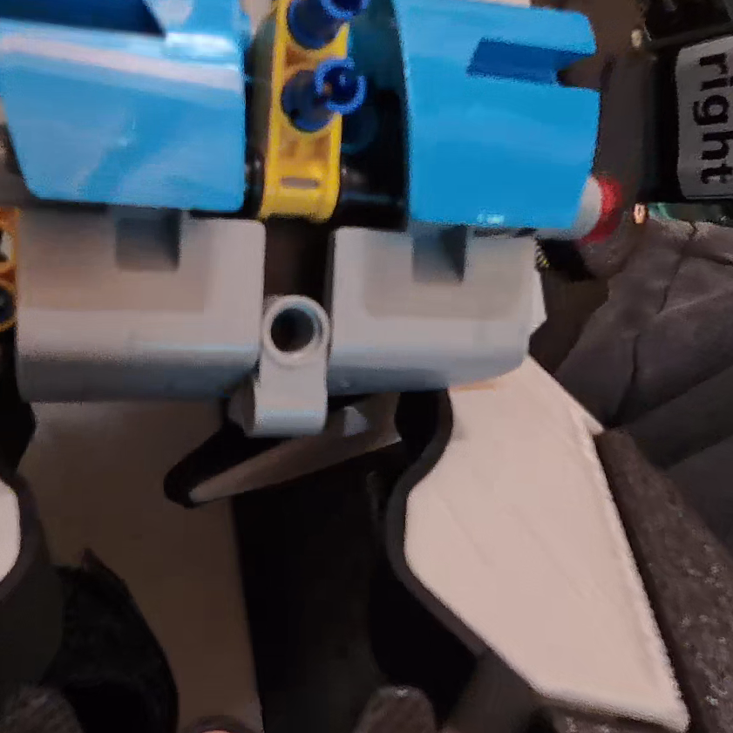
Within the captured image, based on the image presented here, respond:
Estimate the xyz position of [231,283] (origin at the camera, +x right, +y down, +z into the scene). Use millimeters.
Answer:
(-15, -9, 73)

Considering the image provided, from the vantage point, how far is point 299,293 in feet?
0.261

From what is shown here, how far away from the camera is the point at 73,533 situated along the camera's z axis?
0.208m

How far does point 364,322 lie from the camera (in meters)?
0.080

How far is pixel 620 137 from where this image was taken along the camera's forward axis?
0.619ft

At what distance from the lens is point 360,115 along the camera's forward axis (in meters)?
0.077

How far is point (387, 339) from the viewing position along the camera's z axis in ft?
0.269

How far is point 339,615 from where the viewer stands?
280 millimetres

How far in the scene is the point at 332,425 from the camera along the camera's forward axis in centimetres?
12.2

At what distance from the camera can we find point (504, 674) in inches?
2.71
